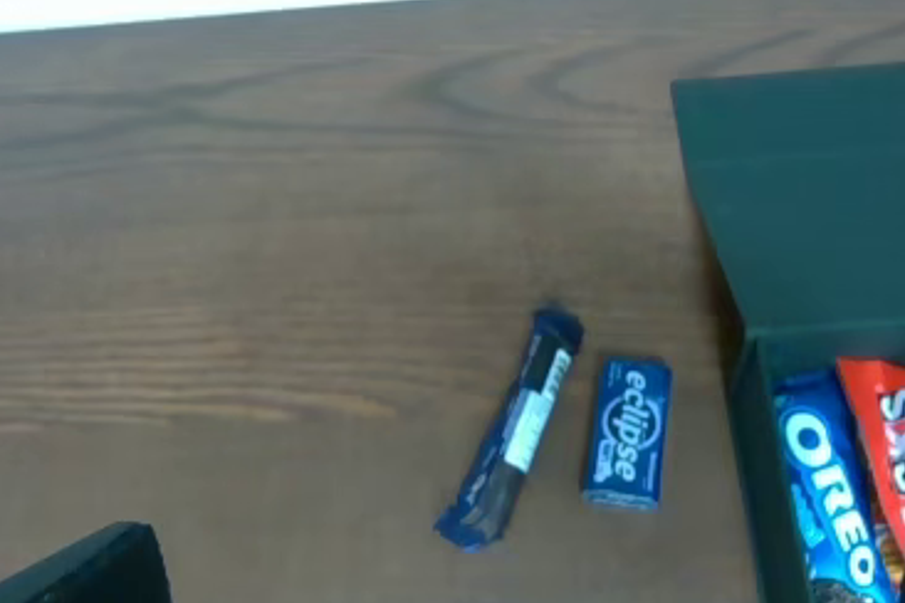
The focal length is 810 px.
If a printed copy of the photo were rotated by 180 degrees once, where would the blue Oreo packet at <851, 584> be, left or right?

left

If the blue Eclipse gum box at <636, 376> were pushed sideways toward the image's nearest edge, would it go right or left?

right

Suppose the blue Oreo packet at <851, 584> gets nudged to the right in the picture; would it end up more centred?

no

